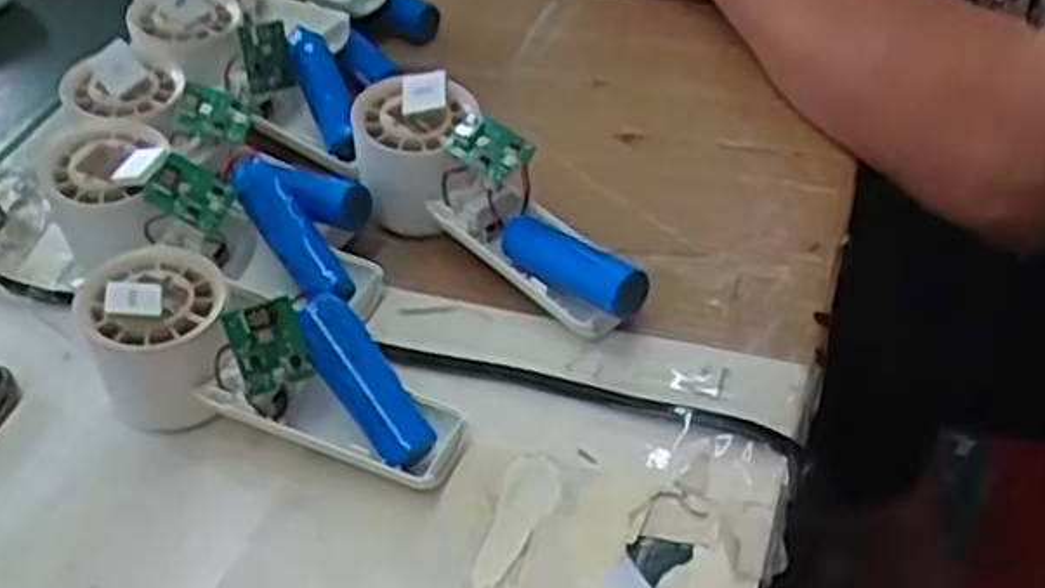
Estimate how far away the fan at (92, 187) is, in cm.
48.8
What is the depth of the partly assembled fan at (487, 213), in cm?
47.6
